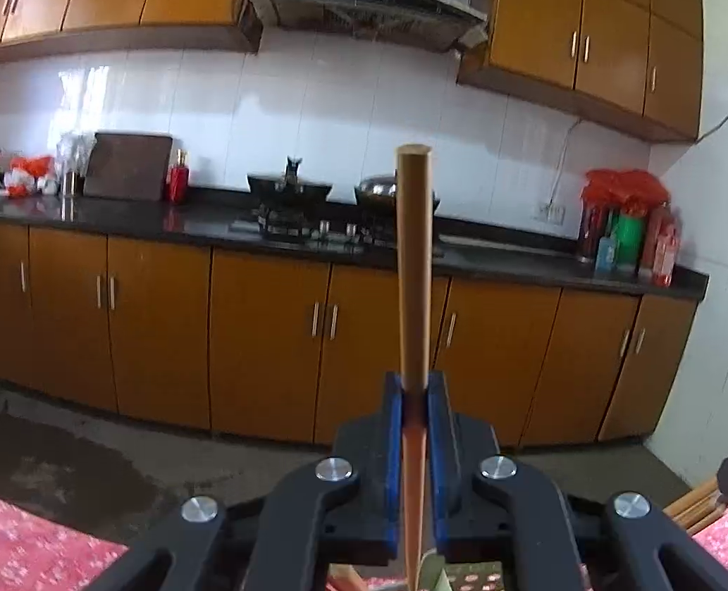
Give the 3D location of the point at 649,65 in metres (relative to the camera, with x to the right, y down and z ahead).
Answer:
(1.212, -1.001, 1.378)

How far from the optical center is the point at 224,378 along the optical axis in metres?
1.413

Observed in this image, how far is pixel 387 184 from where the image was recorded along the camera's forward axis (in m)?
1.486

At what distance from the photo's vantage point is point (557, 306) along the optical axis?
56.14 inches

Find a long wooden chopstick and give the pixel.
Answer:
(414,270)

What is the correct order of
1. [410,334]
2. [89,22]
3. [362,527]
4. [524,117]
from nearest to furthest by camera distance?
[362,527]
[410,334]
[89,22]
[524,117]

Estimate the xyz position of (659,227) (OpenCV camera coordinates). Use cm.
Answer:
(130.3, -29.8, 158.2)

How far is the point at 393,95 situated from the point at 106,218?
1.268 meters

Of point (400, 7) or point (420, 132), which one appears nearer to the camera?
point (400, 7)

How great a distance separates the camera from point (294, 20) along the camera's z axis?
4.893 ft

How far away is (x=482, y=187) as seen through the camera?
1.867 metres

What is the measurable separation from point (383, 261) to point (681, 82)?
161.9 cm

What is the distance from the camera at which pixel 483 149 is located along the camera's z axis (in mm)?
1822

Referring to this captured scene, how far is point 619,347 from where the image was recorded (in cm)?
149.5

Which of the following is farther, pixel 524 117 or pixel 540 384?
pixel 524 117

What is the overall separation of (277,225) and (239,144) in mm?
539

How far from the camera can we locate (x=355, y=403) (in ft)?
4.846

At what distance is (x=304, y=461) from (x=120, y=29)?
179.8 centimetres
